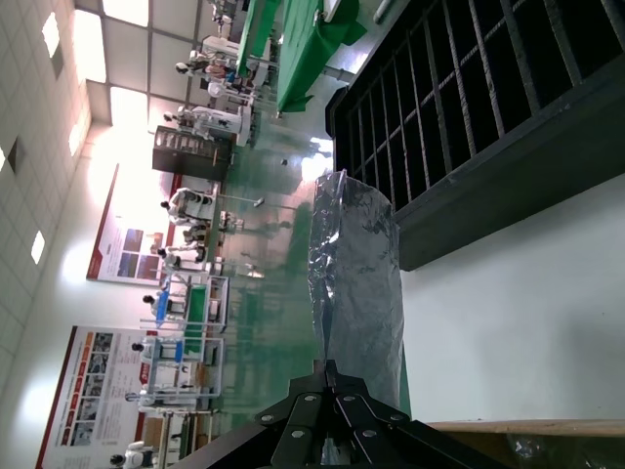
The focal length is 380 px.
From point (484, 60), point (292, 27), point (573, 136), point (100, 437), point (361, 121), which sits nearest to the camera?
point (573, 136)

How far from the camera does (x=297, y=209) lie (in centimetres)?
384.8

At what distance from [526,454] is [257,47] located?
531.8 centimetres

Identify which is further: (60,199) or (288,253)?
(60,199)

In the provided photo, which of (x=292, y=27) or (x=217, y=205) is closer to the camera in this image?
(x=292, y=27)

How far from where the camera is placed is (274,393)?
12.117 feet

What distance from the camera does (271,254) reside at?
4.53 meters

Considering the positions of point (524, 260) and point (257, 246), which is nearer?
point (524, 260)

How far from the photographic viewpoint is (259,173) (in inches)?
228.68

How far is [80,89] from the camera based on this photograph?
726.0 centimetres

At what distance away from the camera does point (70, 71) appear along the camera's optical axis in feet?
22.01

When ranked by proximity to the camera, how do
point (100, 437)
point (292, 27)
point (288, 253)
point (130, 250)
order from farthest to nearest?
point (130, 250) → point (100, 437) → point (288, 253) → point (292, 27)

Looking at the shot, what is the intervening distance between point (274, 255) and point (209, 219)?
0.99 meters

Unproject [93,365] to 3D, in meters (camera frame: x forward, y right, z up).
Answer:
(6.647, -3.795, -2.333)

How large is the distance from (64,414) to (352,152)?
302.21 inches

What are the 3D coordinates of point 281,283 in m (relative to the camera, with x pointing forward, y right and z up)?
(4.008, -0.294, -0.533)

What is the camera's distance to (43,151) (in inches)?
243.68

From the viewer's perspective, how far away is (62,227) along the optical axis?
720.5 cm

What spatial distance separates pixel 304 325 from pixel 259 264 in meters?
1.90

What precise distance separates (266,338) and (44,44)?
548.6 cm

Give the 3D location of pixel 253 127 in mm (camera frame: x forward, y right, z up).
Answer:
(6672, -984, 1830)

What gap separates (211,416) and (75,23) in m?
7.03

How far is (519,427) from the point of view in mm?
279
